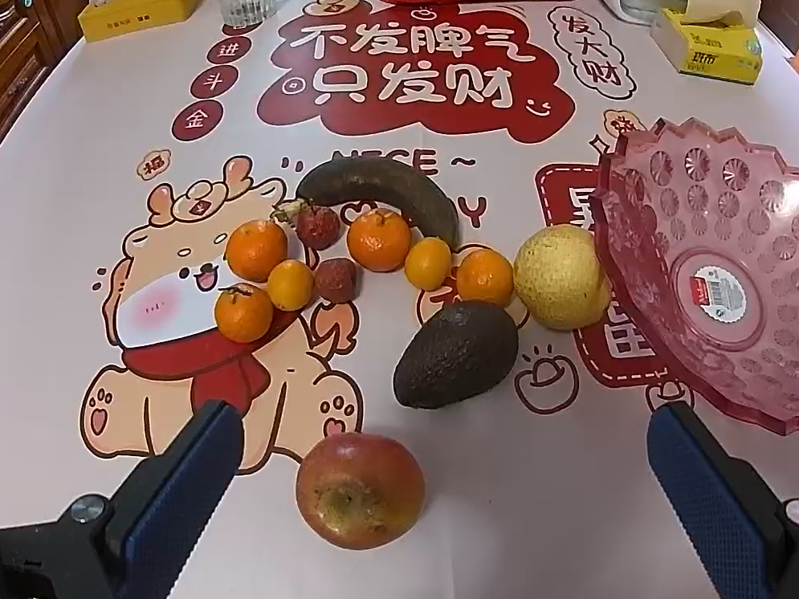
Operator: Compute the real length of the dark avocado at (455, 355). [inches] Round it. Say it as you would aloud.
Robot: three inches
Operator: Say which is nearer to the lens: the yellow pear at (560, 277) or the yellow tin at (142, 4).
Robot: the yellow pear
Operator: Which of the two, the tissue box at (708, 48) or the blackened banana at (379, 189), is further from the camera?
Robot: the tissue box
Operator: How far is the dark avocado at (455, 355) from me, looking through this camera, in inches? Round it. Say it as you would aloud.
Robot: eleven inches
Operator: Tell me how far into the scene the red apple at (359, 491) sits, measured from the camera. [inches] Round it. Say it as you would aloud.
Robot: nine inches
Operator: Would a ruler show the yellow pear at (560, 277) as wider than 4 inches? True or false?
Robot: false
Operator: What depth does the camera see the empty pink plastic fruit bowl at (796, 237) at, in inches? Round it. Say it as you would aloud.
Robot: fourteen inches
